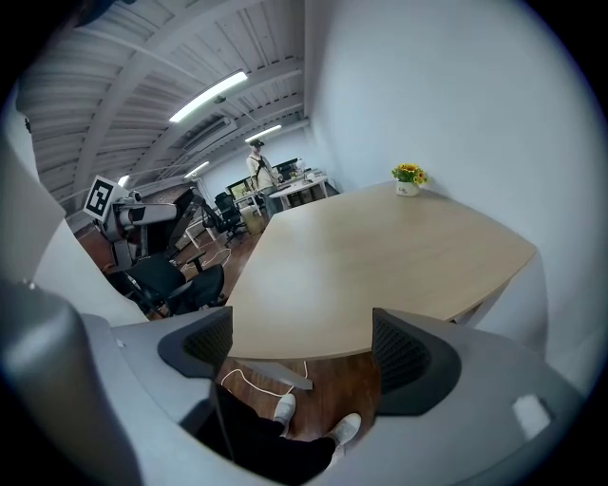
Which has more distance from the camera: pixel (290,164) or pixel (294,352)?

pixel (290,164)

Measured from the camera, is pixel (395,319) farther than pixel (307,108)? Return a boolean.

false

Order pixel (231,131) and pixel (353,140) by distance to the camera: which is closest?

pixel (353,140)

Estimate how far from the lens pixel (323,156) is. Use m.

3.69 m

Between pixel (307,108) and pixel (353,140), what's the distance (m)?

2.98 m

